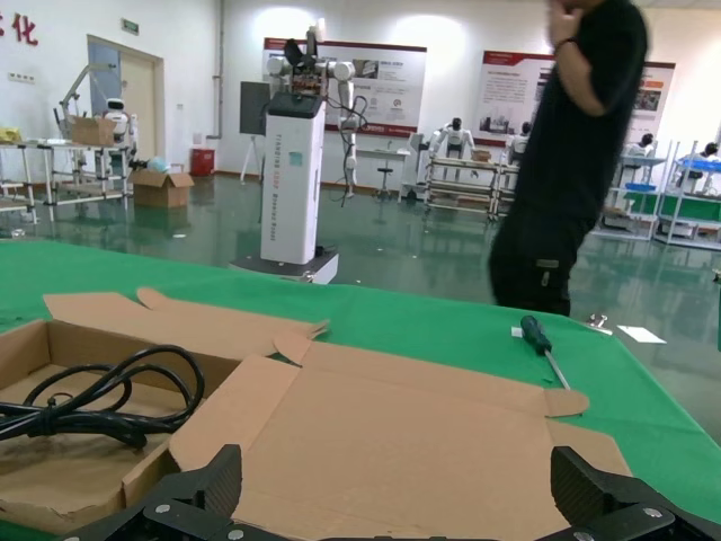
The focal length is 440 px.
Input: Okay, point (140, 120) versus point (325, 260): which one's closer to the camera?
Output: point (325, 260)
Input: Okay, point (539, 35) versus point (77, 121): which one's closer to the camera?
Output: point (77, 121)
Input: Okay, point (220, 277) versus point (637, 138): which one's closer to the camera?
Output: point (220, 277)
